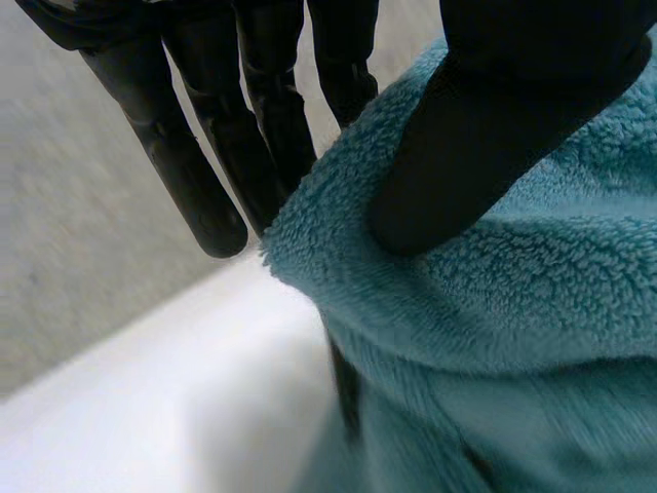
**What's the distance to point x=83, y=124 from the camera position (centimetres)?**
around 46.0 cm

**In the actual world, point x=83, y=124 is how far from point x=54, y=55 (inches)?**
around 3.0 in

